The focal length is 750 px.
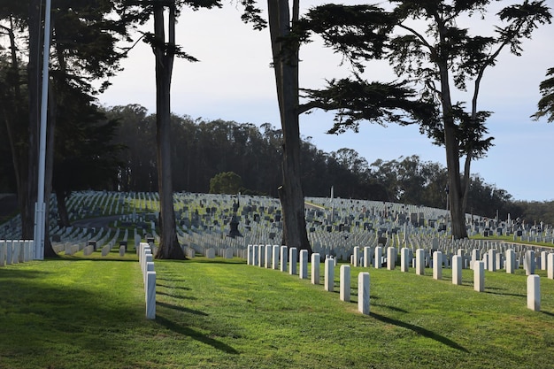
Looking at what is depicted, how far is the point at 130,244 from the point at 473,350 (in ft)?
106

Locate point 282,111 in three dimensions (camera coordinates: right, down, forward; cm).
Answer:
(21, -270, 2750)

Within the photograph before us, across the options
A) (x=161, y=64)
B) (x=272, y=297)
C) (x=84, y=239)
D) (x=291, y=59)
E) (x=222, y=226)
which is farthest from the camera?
(x=222, y=226)

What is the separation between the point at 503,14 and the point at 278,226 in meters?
19.1

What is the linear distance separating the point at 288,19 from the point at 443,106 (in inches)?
632

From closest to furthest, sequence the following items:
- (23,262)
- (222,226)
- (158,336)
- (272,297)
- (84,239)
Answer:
(158,336) → (272,297) → (23,262) → (84,239) → (222,226)

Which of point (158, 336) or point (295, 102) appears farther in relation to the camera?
point (295, 102)

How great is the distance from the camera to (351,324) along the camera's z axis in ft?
36.4

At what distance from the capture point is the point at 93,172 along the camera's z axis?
54.0 m

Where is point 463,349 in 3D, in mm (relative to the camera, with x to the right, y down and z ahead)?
(2576, 2289, 10336)

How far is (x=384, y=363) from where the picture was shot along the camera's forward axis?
9594mm

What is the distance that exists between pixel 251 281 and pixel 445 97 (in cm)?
2841

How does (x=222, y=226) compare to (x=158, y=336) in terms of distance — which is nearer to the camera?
(x=158, y=336)

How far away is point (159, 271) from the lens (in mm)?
17312

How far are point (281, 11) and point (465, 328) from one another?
1876cm

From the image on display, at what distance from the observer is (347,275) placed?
12.8 meters

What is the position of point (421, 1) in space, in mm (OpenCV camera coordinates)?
(7593, -9613, 39219)

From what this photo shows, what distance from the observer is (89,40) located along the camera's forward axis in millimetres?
35531

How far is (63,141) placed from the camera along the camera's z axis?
1577 inches

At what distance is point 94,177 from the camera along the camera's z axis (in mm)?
54438

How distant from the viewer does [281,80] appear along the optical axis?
27.6m

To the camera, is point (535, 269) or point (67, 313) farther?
point (535, 269)

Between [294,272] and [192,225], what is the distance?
3710 centimetres
